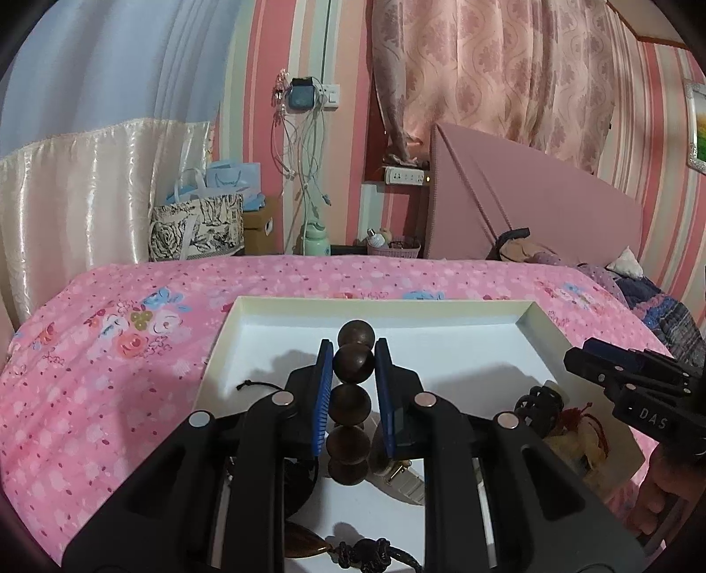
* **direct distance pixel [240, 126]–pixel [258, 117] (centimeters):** 7.2
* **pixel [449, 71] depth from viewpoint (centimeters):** 72.7
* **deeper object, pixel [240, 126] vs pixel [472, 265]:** pixel [240, 126]
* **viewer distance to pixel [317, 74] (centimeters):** 74.0
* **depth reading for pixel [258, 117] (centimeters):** 79.5
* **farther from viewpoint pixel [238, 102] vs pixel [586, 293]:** pixel [238, 102]
